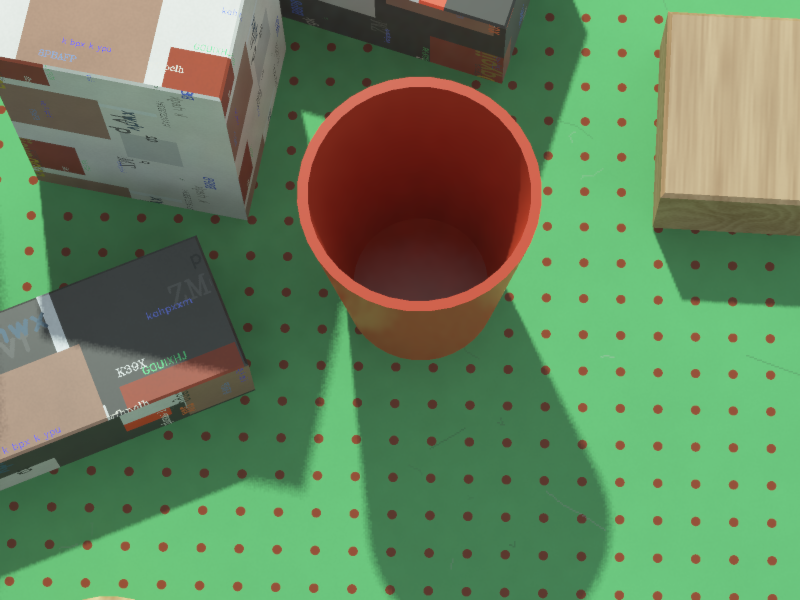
[request] Let me check the distance from the spot at pixel [276, 86] to the spot at pixel [153, 305]. Give it in millimeters. Leave out the unit.
[reply] 94
[request] Work out how far the cup at [419, 211] is from the camera's viewpoint. Give it in millimeters. Leave out the unit.
[reply] 904
[request] What's the z-distance of the spot at pixel [231, 343] from the camera? Give it in millimeters. Leave out the unit.
[reply] 867
[request] i need the depth for the spot at pixel [433, 541]
Give it in millimeters. Leave out the unit.
[reply] 888
